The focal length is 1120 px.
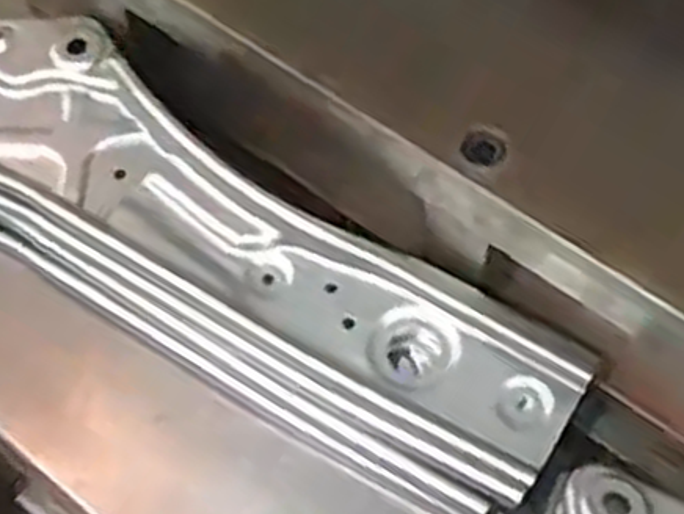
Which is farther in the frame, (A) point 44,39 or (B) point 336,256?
(A) point 44,39

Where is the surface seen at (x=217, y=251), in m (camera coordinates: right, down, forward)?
(-0.066, -0.003, 0.588)

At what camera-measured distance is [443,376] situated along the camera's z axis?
55.1 cm

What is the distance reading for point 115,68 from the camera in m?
0.61

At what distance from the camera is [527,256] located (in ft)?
1.86

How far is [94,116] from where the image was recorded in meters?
0.62

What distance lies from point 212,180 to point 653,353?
0.24 metres

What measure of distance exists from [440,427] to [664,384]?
0.12 meters

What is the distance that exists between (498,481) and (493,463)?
11 millimetres

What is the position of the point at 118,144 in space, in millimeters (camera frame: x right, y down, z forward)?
(-123, -62, 614)

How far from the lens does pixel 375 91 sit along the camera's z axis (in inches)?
24.03

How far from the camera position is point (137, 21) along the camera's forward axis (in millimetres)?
631

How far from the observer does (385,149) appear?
57.5cm

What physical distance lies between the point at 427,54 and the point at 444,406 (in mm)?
190

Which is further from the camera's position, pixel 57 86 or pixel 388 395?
pixel 57 86

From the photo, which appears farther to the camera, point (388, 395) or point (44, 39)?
point (44, 39)

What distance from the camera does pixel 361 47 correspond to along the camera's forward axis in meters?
0.61

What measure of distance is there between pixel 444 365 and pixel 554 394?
5.4 cm

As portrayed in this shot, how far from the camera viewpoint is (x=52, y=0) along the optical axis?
730mm

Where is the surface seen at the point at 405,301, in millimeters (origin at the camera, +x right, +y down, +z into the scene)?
(32, 22, 559)

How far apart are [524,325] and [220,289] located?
15.9 cm
